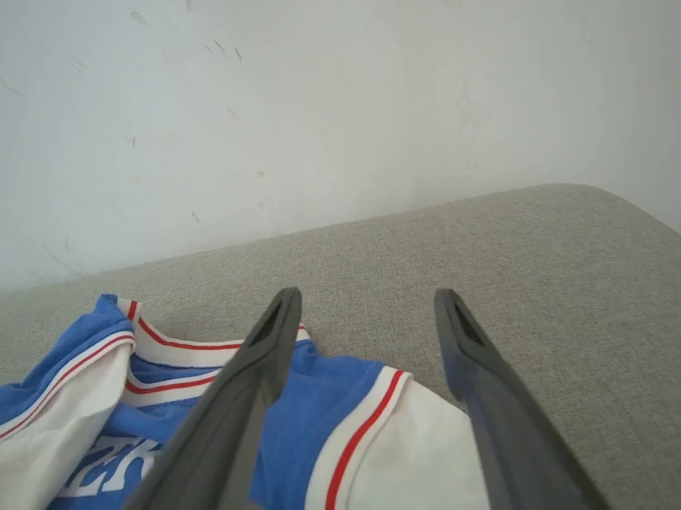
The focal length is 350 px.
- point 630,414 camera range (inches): 7.0
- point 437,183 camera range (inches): 20.5
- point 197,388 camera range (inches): 9.3
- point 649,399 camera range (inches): 7.2
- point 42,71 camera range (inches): 17.3
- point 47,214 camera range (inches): 22.1
